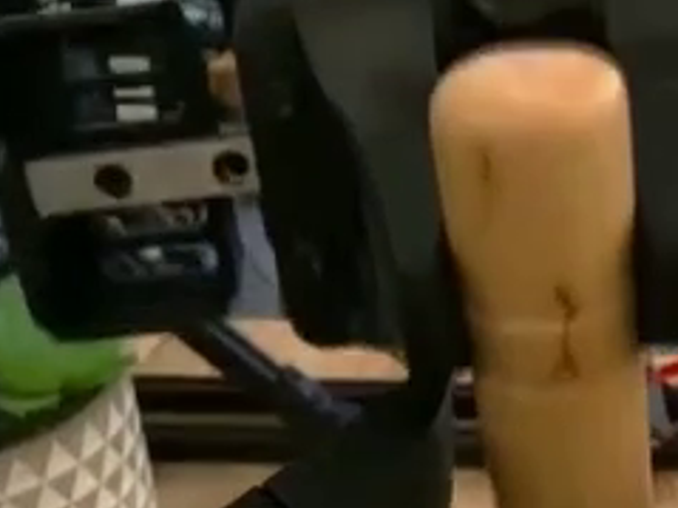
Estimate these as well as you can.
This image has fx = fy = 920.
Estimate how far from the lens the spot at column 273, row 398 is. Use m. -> 0.59 meters
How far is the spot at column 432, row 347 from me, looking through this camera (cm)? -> 9 centimeters
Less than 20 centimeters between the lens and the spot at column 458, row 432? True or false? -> False
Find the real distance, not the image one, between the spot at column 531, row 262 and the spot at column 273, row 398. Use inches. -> 20 inches
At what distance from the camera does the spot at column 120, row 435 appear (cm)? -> 48 centimeters
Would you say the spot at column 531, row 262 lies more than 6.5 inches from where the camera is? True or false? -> False
